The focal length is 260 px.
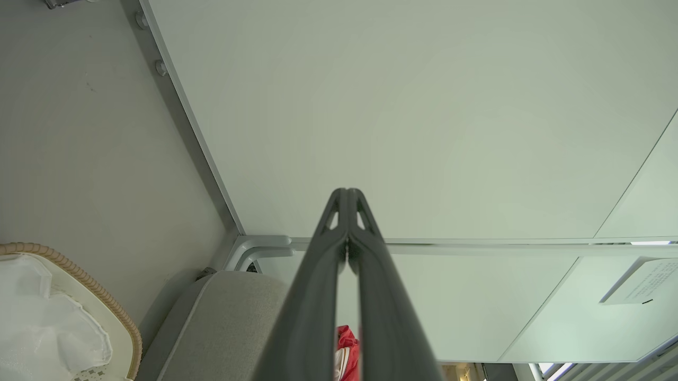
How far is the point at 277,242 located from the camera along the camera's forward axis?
85.0cm

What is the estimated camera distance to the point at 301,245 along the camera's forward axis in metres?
0.85

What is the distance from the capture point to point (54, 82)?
0.35 meters

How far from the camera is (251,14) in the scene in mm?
477
